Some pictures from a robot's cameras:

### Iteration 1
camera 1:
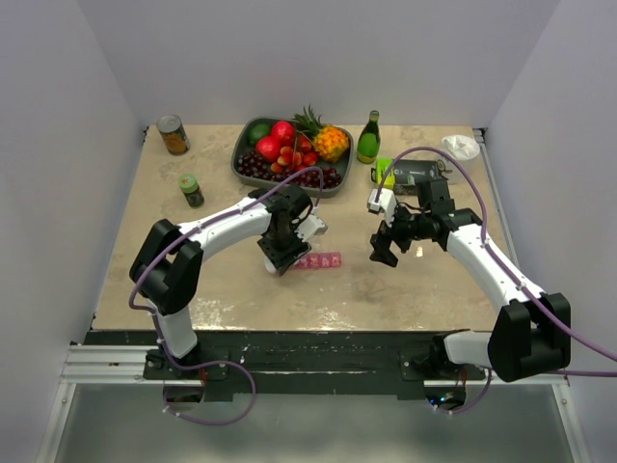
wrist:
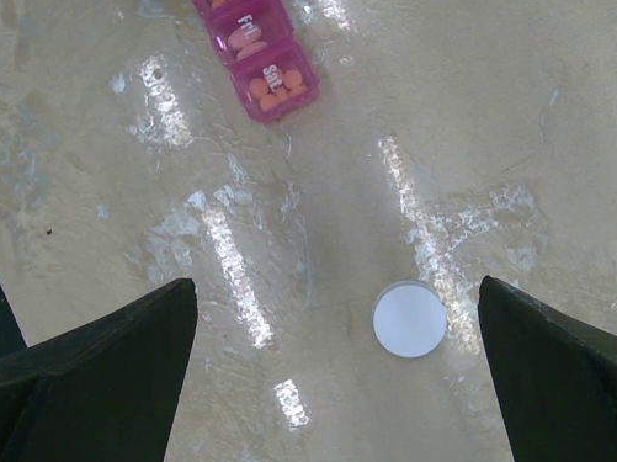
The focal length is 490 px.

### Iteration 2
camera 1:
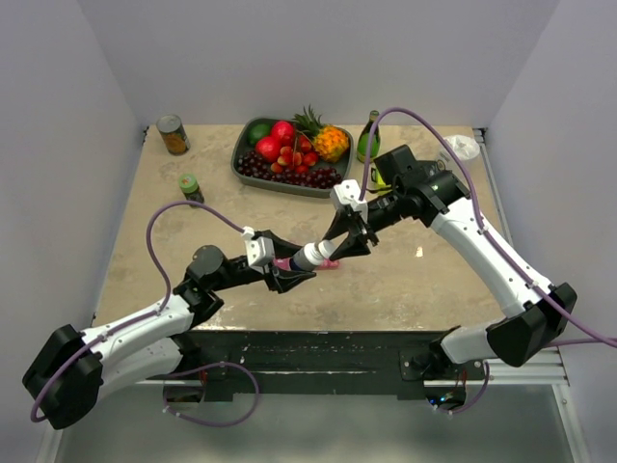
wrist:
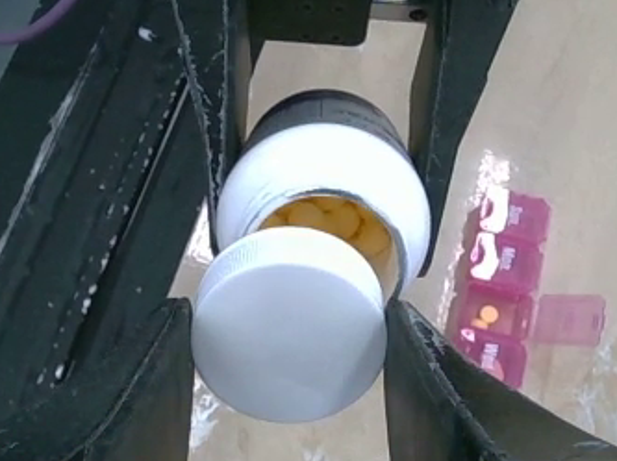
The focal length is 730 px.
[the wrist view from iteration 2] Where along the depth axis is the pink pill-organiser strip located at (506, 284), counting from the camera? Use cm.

41.3 centimetres.

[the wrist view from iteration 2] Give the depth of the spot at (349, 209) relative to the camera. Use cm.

15.6 centimetres.

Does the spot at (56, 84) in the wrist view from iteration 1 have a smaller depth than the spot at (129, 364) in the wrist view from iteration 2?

No.

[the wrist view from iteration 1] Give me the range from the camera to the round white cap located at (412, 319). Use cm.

25.1 centimetres.

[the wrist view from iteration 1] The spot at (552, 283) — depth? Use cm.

25.4 centimetres.

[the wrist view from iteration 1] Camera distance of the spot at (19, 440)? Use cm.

7.1 centimetres.

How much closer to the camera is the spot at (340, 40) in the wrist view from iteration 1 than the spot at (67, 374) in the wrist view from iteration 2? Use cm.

15.1 centimetres.

